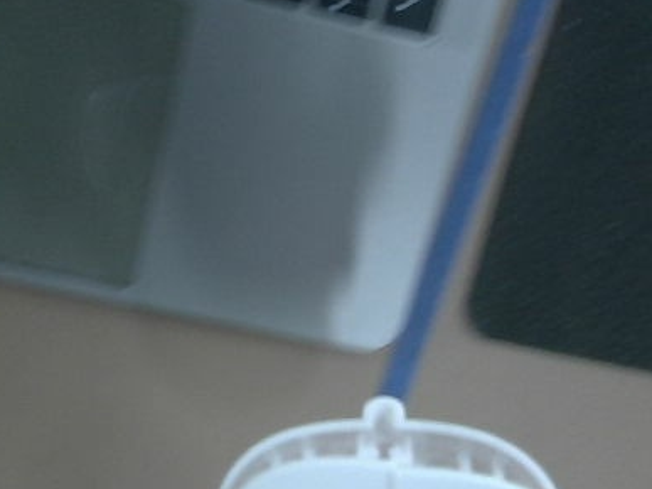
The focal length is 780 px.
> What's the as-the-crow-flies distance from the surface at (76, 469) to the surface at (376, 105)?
Approximately 15.8 centimeters
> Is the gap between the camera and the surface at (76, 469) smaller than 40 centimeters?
Yes
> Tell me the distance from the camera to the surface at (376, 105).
Approximately 23.5 centimeters
